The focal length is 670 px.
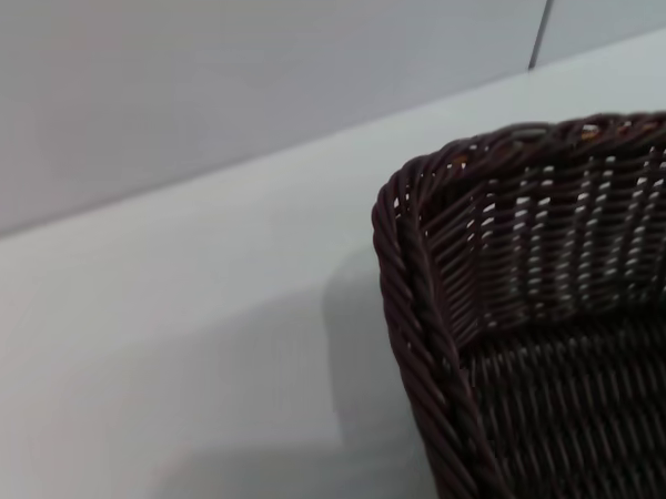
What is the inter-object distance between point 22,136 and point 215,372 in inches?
7.23

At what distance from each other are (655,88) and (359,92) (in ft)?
0.771

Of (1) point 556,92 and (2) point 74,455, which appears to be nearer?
(2) point 74,455

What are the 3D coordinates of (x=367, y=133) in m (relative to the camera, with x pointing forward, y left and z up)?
(0.522, -0.027, 0.090)

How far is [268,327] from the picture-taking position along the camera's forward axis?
42.3cm

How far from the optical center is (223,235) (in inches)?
18.43

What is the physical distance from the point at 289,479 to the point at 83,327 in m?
0.163

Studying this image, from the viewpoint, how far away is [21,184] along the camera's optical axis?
0.439 meters

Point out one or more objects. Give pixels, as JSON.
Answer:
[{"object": "basket", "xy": [413, 279]}]

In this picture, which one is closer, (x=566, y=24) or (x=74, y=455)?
(x=74, y=455)

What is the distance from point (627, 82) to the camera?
0.537 m

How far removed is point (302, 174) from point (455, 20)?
5.98 inches

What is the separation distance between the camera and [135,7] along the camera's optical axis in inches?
14.61

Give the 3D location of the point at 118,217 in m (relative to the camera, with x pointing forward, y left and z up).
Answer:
(0.479, 0.152, 0.022)

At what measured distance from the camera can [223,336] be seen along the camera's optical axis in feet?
1.375

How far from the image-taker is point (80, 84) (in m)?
0.397

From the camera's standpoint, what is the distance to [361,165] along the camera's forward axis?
0.505m
